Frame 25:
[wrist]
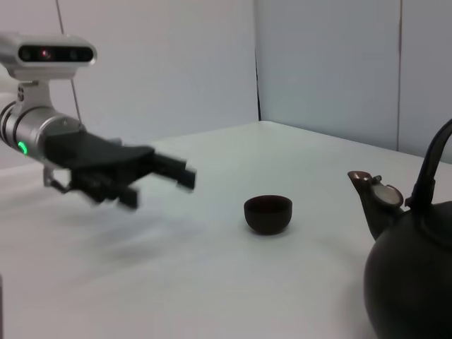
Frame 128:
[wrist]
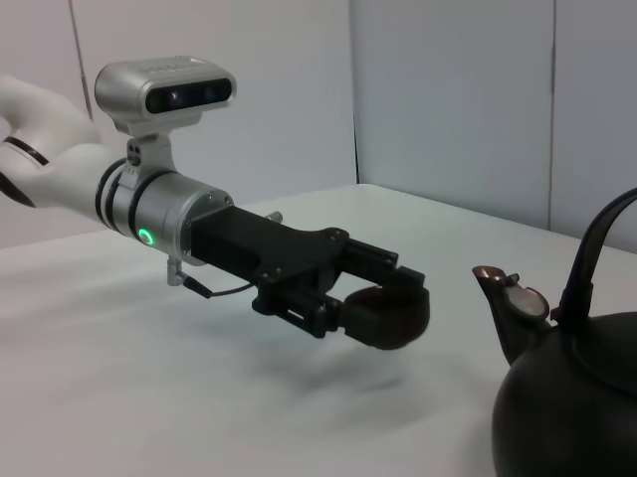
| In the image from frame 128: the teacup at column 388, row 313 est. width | 5.4 centimetres |
